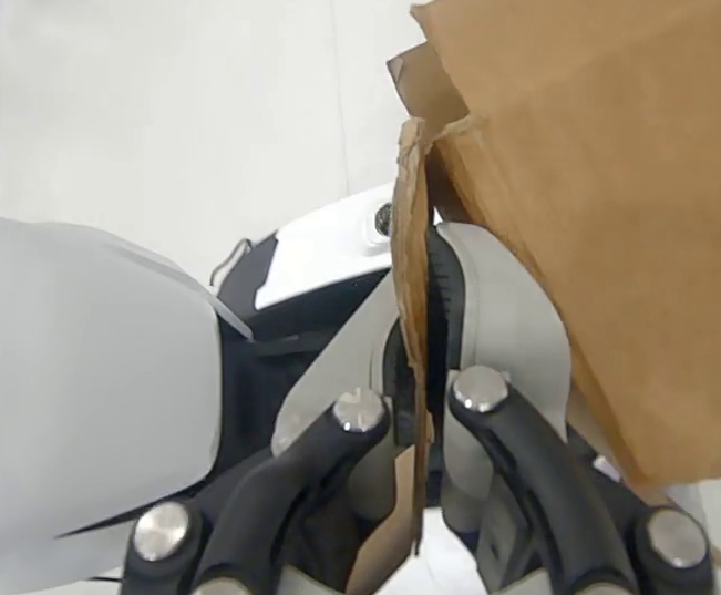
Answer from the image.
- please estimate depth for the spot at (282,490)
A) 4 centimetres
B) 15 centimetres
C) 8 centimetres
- C
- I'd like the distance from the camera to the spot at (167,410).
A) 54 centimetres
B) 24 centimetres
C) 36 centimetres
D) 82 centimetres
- C
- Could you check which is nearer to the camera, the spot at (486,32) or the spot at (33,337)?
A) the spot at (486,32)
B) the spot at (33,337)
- A
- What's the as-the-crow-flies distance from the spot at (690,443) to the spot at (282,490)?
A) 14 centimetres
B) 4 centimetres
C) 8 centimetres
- C
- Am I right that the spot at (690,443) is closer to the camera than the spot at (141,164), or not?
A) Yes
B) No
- A
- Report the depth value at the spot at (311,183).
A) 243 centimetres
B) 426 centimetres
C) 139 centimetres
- C
